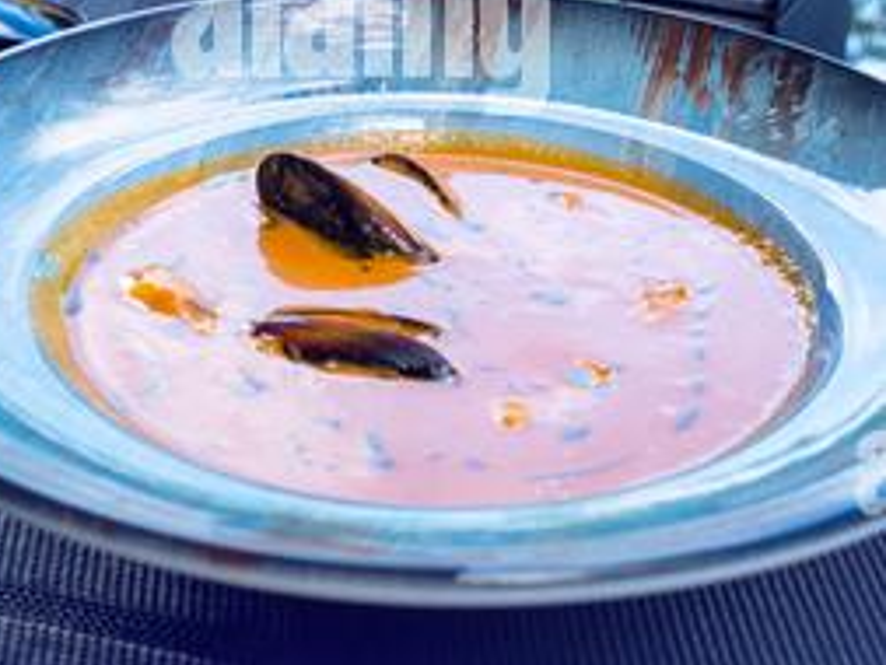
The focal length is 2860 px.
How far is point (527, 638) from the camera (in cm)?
74.6
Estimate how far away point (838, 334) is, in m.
0.77
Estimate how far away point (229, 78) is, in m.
0.89
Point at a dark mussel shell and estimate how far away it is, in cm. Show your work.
Position in the image: (351, 348)
Edges: (253, 327), (457, 372)
Size in the image = √((457 − 253)² + (372 − 327)²) = 209 px
True size ≈ 5.5 cm
Depth = focal length × true size / size in the image = 2860 × 5.5 / 209 = 75.3 cm
